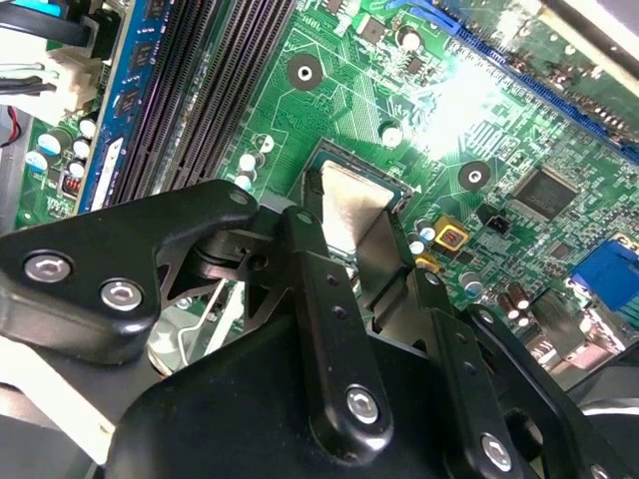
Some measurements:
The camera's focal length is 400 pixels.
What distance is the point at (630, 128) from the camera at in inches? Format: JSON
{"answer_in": 3.9}

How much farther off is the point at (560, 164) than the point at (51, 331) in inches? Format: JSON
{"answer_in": 3.5}

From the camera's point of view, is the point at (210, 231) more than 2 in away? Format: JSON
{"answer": true}

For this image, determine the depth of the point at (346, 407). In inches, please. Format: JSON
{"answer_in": 2.4}

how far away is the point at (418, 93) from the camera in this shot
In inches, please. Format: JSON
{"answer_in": 5.4}

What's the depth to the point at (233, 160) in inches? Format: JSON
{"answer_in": 6.0}

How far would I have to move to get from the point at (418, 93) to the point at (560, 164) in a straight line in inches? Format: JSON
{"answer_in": 2.5}

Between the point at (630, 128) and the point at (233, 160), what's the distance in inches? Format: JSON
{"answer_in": 4.9}

